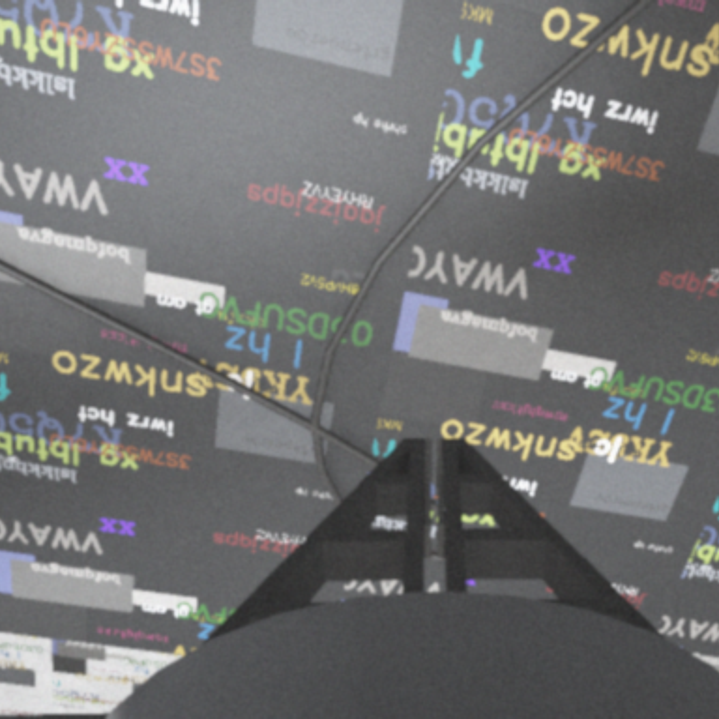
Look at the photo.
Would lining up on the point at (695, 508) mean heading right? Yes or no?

yes

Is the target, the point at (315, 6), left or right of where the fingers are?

left

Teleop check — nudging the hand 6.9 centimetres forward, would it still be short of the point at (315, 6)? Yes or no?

yes

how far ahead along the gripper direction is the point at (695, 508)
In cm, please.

16.3 centimetres

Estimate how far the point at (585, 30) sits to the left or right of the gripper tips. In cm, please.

right 5.4 centimetres

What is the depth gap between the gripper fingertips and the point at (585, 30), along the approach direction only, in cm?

16.4 centimetres

